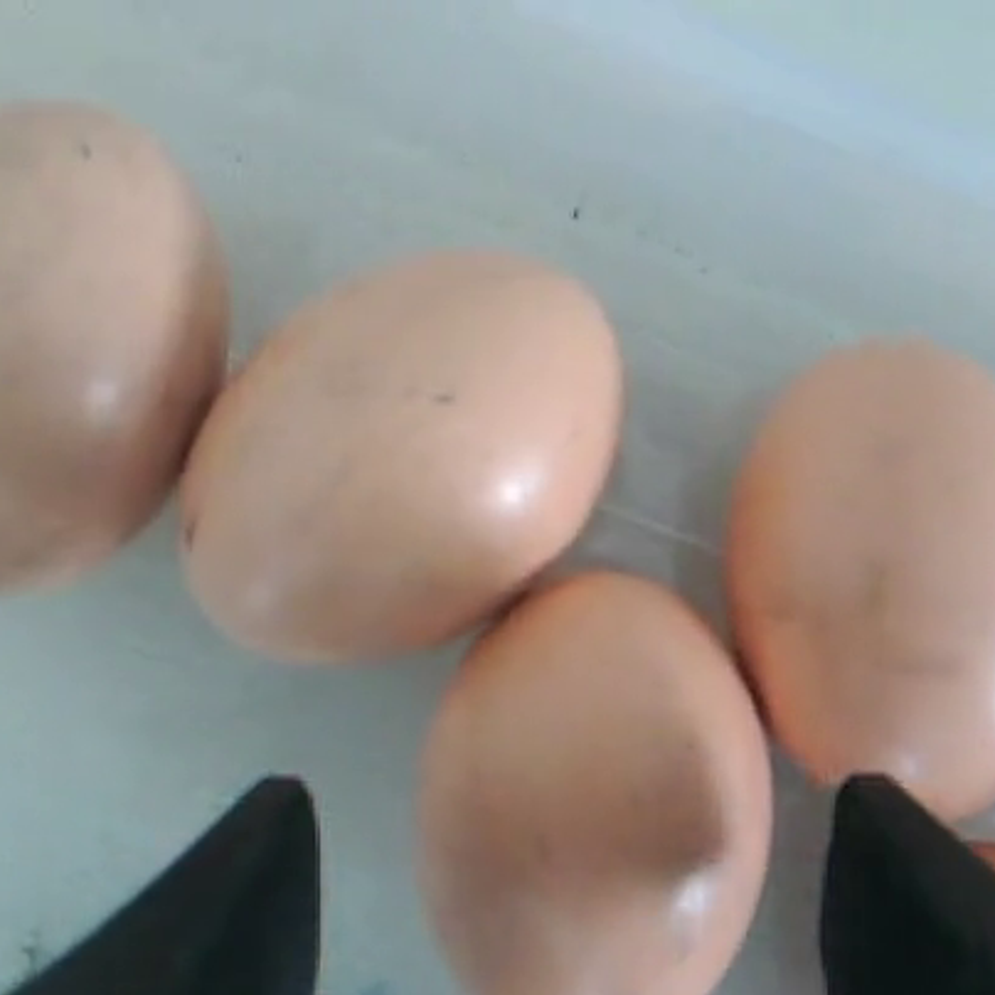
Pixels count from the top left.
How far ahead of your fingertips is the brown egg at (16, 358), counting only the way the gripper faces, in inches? About 1.0 in.
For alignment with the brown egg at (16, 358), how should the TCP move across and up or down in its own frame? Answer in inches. 2.3 in left; 1.8 in up.
